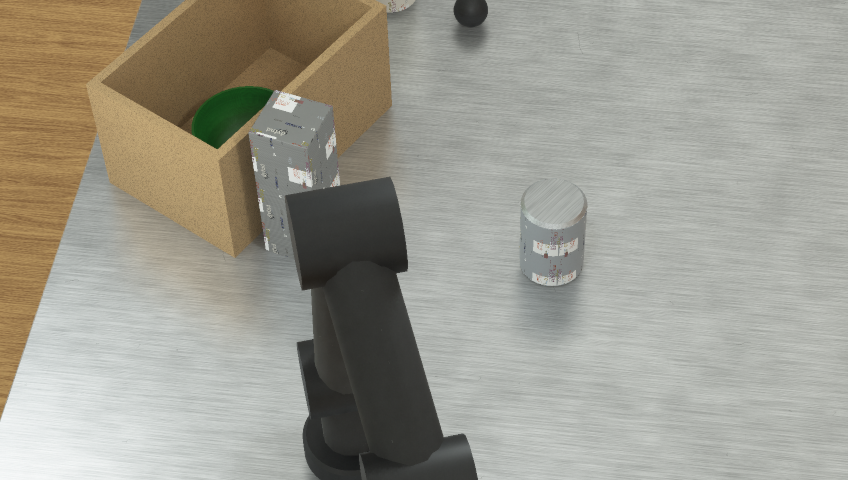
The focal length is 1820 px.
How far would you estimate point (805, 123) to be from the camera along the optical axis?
7.321 feet

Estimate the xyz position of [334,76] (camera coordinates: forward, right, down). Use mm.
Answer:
(2114, -104, -190)

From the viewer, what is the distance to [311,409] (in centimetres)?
180.7

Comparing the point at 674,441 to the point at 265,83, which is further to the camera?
the point at 265,83

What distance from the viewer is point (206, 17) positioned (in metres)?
2.18

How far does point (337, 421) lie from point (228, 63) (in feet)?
1.97

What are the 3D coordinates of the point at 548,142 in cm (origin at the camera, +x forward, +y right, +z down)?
(222.3, 15.2, -11.9)

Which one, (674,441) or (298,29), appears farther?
(298,29)

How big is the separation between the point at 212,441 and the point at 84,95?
1.35 metres

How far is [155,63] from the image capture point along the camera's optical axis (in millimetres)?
2141

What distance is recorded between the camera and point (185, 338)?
2049mm

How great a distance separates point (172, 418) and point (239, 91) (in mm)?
448

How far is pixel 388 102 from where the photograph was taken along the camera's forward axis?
225.7cm

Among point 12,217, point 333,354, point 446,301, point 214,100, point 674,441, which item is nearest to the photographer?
point 333,354

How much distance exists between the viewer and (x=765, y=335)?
79.94 inches

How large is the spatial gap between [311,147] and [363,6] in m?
0.26

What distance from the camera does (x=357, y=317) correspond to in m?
1.46

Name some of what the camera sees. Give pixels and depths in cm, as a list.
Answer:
- ball [470, 12]: 232.0 cm
